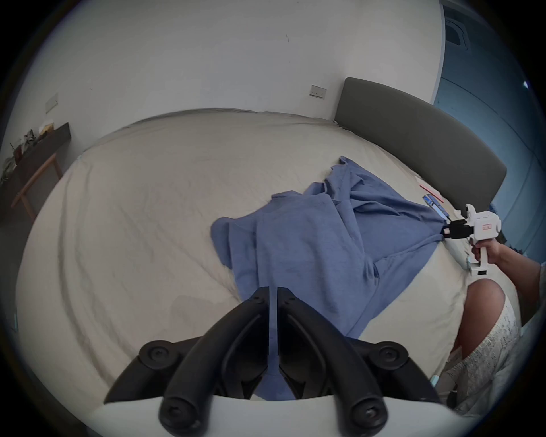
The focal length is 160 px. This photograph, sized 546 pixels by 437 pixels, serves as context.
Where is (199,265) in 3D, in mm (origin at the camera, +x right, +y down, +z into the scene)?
(-97, 60, 193)

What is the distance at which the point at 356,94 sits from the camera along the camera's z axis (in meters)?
0.980

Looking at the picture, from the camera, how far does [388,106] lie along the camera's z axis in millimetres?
783

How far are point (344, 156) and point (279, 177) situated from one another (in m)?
0.345

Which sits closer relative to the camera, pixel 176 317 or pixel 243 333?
pixel 243 333

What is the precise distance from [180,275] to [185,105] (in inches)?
44.40

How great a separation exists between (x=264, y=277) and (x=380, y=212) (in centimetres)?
32.9

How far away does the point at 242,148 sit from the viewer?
18.34 inches

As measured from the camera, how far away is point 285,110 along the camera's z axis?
1.126 metres

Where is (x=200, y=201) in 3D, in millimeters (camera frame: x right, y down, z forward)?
(-133, -33, 276)

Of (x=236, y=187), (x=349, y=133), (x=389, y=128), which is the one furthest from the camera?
(x=349, y=133)

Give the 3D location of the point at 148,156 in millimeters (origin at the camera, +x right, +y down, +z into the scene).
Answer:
(-386, -196, 380)

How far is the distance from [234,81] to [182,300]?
4.032 feet

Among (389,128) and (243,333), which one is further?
(389,128)

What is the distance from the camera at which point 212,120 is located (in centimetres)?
70.4

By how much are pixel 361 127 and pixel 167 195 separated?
4.695 ft

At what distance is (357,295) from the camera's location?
0.580ft

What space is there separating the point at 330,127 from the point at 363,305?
3.990 feet

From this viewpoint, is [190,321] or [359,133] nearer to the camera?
[190,321]

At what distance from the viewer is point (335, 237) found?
21.0 cm

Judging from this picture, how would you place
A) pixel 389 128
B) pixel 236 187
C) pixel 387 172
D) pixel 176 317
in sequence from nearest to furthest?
pixel 176 317 → pixel 236 187 → pixel 387 172 → pixel 389 128

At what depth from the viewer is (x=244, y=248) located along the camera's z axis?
0.212 m

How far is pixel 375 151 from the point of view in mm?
824
